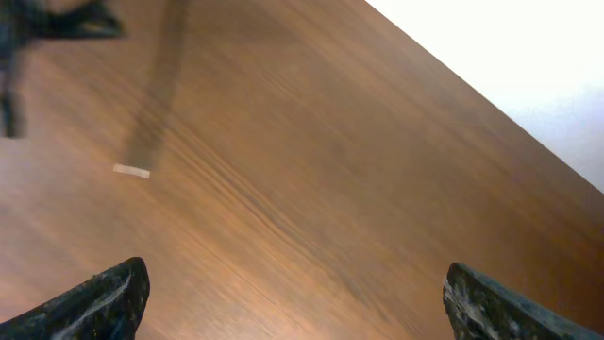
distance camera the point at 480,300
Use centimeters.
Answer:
7.7 cm
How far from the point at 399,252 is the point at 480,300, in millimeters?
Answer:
406 mm
